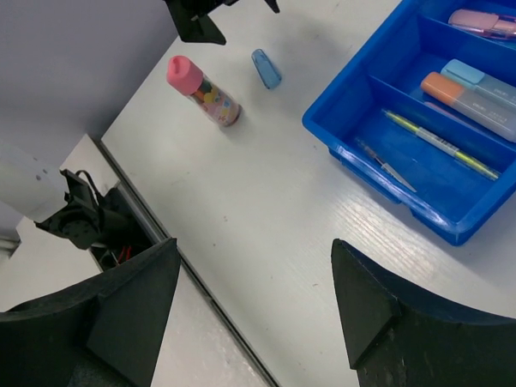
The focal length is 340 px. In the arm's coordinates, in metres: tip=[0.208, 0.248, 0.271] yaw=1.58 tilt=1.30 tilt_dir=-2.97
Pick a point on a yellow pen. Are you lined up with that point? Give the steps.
Yellow pen: pixel (439, 143)
Spot straight below the gripper: (378, 300)
Offset right in the image ~ 0.086 m
Offset up in the image ~ 0.155 m
Image right, in the arm's axes = (cos(yaw), sin(yaw)) = (cos(1.58), sin(1.58)) = (-0.009, 1.000)
Image up, in the arm's axes = (-sin(yaw), cos(yaw)) = (-1.000, -0.009)
Move = offset right * image right + offset up * image up = 0.086 * (-0.009, 1.000) + 0.155 * (-1.000, -0.009) = (-0.156, 0.085) m
Goal = tip + move = (0.208, 0.248) + (-0.156, 0.085) = (0.052, 0.333) m
Length of the move = sqrt((-0.156)**2 + 0.085**2) = 0.178 m
Lined up (within 0.02 m)? 0.178 >= 0.02, so no
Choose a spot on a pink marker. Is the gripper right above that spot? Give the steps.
Pink marker: pixel (492, 23)
Spot straight below the gripper: (378, 300)
Offset right in the image ~ 0.161 m
Offset up in the image ~ 0.280 m
Image right, in the arm's axes = (cos(yaw), sin(yaw)) = (cos(1.58), sin(1.58)) = (-0.009, 1.000)
Image up, in the arm's axes = (-sin(yaw), cos(yaw)) = (-1.000, -0.009)
Move = offset right * image right + offset up * image up = 0.161 * (-0.009, 1.000) + 0.280 * (-1.000, -0.009) = (-0.281, 0.158) m
Goal = tip + move = (0.208, 0.248) + (-0.281, 0.158) = (-0.073, 0.406) m
Length of the move = sqrt((-0.281)**2 + 0.158**2) = 0.322 m
Lined up (within 0.02 m)? 0.322 >= 0.02, so no
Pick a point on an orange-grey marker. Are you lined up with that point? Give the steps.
Orange-grey marker: pixel (479, 94)
Spot straight below the gripper: (378, 300)
Offset right in the image ~ 0.132 m
Offset up in the image ~ 0.198 m
Image right, in the arm's axes = (cos(yaw), sin(yaw)) = (cos(1.58), sin(1.58)) = (-0.009, 1.000)
Image up, in the arm's axes = (-sin(yaw), cos(yaw)) = (-1.000, -0.009)
Move = offset right * image right + offset up * image up = 0.132 * (-0.009, 1.000) + 0.198 * (-1.000, -0.009) = (-0.199, 0.130) m
Goal = tip + move = (0.208, 0.248) + (-0.199, 0.130) = (0.009, 0.378) m
Length of the move = sqrt((-0.199)**2 + 0.130**2) = 0.238 m
Lined up (within 0.02 m)? 0.238 >= 0.02, so no
